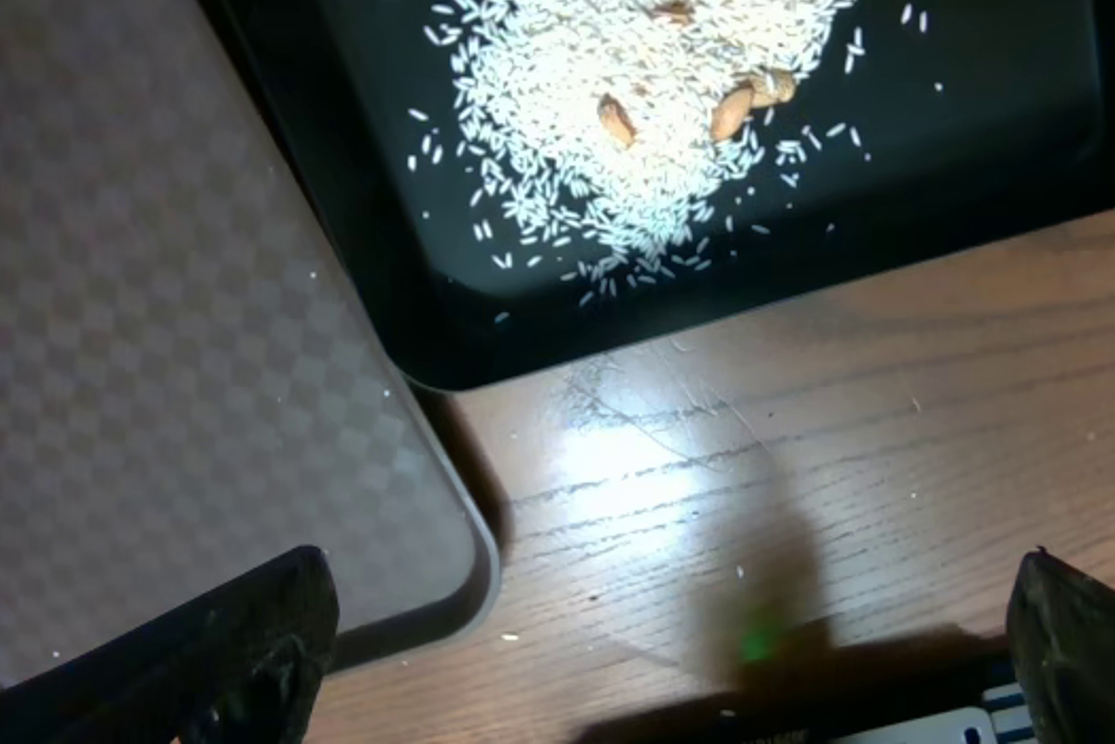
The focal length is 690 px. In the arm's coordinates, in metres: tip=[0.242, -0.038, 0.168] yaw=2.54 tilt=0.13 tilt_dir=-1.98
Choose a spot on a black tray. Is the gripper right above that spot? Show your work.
Black tray: at (1062, 126)
Where the gripper would land: (676, 334)
Offset right in the picture ≈ 0.136 m
Offset up in the picture ≈ 0.069 m
Picture right, in the arm's axes = (cos(yaw), sin(yaw)) = (cos(2.54), sin(2.54)) = (-0.824, 0.566)
Picture up, in the arm's axes = (-sin(yaw), cos(yaw)) = (-0.566, -0.824)
Move = offset right × picture right + offset up × picture up = 0.136 × (-0.824, 0.566) + 0.069 × (-0.566, -0.824) = (-0.151, 0.020) m
Target = tip + move = (0.242, -0.038) + (-0.151, 0.020) = (0.091, -0.018) m
Length of the move = √((-0.151)² + 0.020²) = 0.152 m
Lined up (within 0.02 m)? 0.152 ≥ 0.02, so no
